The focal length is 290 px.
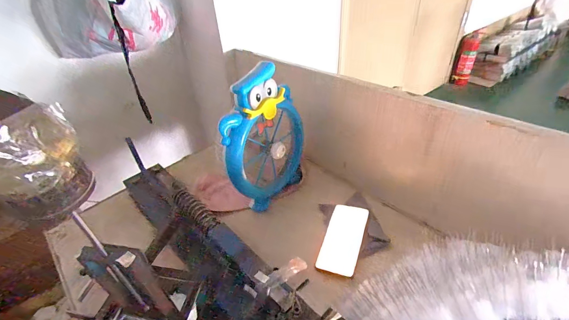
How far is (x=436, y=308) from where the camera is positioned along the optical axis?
35.3 centimetres

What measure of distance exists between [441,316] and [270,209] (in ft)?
1.455

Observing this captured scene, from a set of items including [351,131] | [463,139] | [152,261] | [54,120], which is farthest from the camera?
[351,131]

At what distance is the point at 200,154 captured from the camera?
3.335 ft

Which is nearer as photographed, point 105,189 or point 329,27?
point 105,189

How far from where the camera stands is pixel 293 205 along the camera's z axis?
0.743 m

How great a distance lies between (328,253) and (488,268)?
0.283 m

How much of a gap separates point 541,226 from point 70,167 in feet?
1.994

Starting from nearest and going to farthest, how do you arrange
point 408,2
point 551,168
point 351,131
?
point 551,168
point 351,131
point 408,2

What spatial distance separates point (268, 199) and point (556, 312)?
530 mm

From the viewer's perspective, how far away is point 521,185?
0.453m

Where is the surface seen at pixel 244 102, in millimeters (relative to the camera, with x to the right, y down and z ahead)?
(-76, -110, 565)

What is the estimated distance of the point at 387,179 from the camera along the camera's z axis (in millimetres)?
644

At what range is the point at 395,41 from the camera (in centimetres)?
212.9

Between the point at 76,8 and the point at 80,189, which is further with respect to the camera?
the point at 76,8

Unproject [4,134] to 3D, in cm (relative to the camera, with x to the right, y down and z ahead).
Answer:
(-17.4, -1.6, 18.3)

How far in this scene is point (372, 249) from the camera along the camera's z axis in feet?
1.895

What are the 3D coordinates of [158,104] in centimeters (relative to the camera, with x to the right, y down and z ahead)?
(-42.7, -18.9, 99.7)

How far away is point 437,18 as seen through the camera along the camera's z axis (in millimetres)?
2195

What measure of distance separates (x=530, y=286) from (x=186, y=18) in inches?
40.31

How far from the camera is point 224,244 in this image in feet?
1.537

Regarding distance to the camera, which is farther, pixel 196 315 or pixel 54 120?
pixel 196 315

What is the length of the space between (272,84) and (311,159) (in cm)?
24.8
